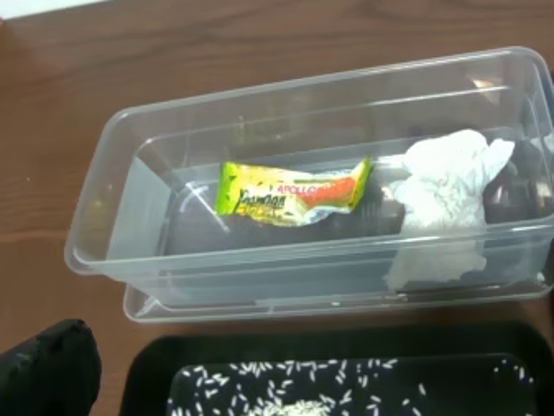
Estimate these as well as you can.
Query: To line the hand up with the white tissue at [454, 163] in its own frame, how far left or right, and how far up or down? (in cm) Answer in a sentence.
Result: To line the gripper up with the white tissue at [454, 163] in its own frame, it should move 8.9 centimeters right and 10.3 centimeters down.
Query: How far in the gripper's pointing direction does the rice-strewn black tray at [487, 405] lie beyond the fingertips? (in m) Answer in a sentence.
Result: Along where the gripper points, the separation between its tips and the rice-strewn black tray at [487, 405] is 0.156 meters.
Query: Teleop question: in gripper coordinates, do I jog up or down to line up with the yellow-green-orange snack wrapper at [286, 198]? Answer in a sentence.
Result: For pointing at the yellow-green-orange snack wrapper at [286, 198], the required vertical shift in the gripper's own frame is down.
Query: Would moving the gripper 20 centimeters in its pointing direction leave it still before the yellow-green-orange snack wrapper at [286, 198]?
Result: yes
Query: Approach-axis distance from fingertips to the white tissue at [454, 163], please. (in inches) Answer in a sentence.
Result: In the gripper's forward direction, the gap from the tips to the white tissue at [454, 163] measures 10.9 inches.
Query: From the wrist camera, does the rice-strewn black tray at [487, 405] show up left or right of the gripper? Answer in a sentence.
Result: With the gripper as reference, the rice-strewn black tray at [487, 405] sits to the right.
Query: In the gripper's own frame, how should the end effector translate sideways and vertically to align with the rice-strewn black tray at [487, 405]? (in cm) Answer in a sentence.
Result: Aligning the claw with the rice-strewn black tray at [487, 405] in the end effector's frame takes 9.6 centimeters right and 20.8 centimeters down.
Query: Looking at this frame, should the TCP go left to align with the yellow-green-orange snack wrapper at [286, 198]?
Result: yes
